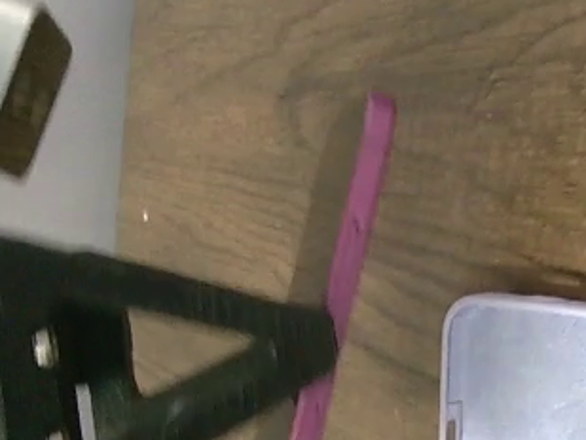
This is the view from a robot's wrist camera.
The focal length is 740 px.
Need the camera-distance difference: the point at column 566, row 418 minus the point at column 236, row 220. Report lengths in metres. -0.180
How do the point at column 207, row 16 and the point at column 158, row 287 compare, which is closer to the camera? point at column 158, row 287
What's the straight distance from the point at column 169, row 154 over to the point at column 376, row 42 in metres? 0.199
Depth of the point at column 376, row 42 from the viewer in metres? 0.302
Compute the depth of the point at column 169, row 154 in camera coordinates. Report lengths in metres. 0.467
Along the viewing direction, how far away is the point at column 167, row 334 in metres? 0.459
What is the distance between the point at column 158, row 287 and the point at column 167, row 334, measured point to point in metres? 0.306
